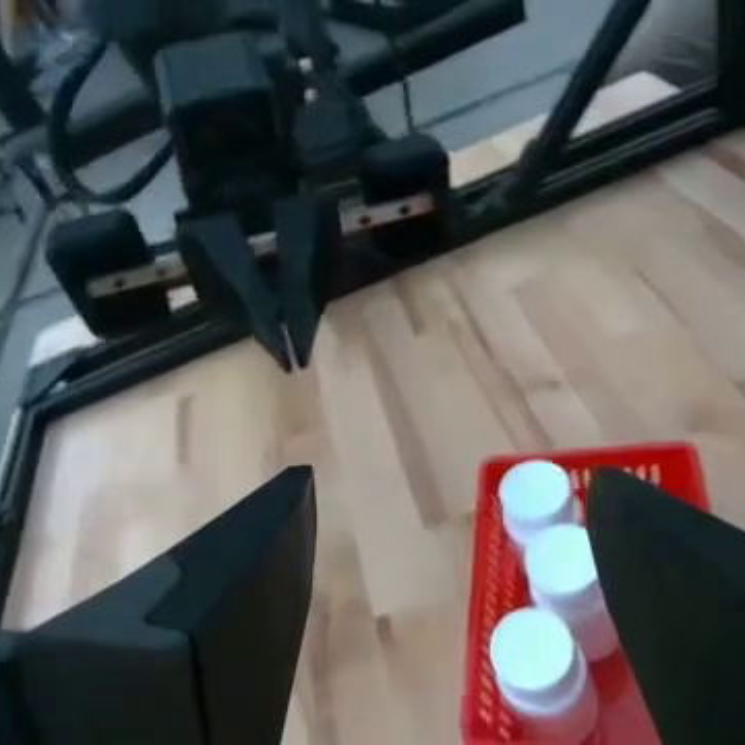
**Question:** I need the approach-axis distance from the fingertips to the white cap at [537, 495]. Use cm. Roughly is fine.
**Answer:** Roughly 20 centimeters

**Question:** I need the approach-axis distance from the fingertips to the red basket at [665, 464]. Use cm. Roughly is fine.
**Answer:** Roughly 22 centimeters

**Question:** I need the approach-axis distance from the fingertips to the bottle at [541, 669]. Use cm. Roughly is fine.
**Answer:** Roughly 12 centimeters

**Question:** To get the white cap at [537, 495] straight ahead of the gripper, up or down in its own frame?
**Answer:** Down

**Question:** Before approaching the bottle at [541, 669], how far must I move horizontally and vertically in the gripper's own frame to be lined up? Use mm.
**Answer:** Right 50 millimeters; down 151 millimeters

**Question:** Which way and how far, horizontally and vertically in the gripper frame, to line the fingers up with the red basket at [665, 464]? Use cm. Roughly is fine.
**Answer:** Right 13 centimeters; down 11 centimeters

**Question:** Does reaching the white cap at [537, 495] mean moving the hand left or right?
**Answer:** Right

